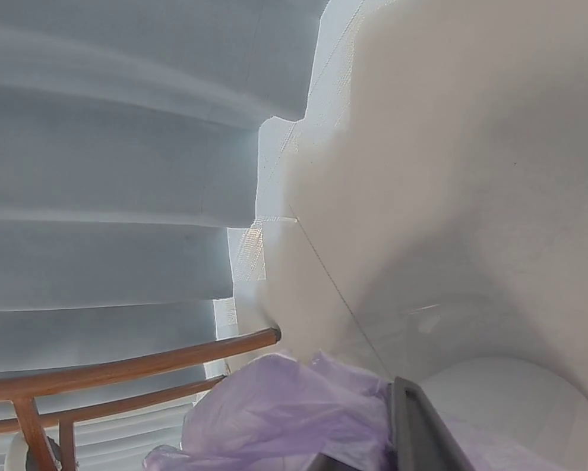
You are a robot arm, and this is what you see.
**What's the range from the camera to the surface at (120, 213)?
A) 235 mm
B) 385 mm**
B) 385 mm

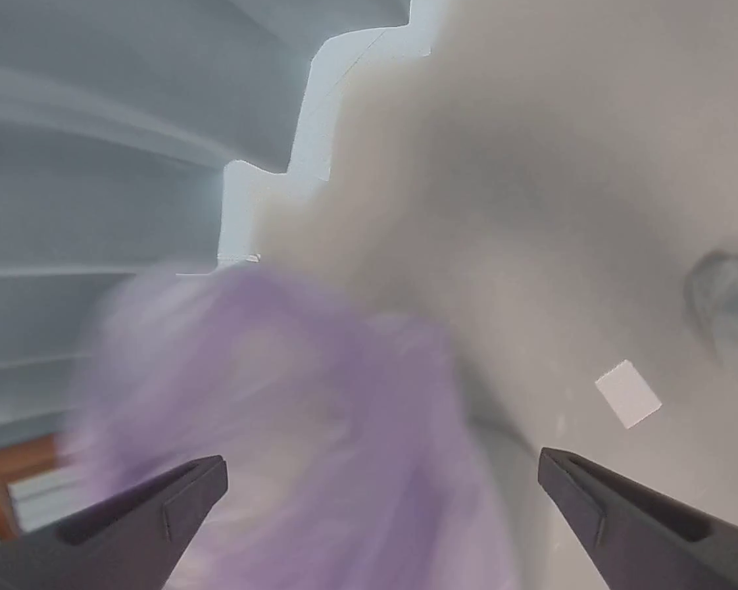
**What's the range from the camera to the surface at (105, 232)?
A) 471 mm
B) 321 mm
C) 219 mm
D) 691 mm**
B) 321 mm

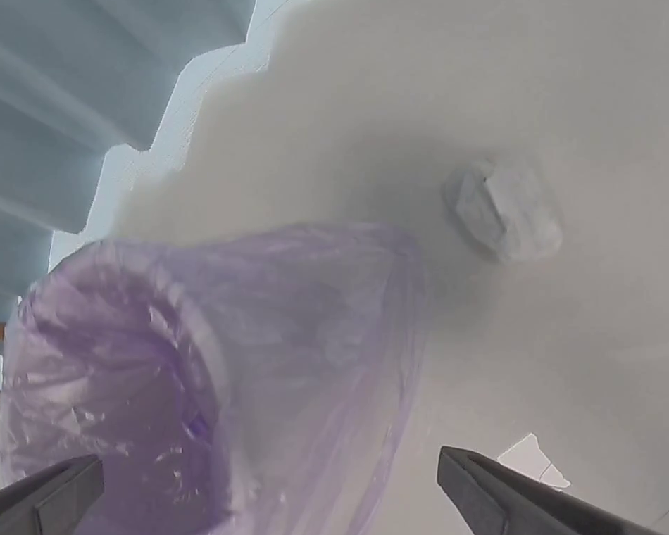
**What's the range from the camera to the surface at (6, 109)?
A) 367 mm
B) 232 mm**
A) 367 mm

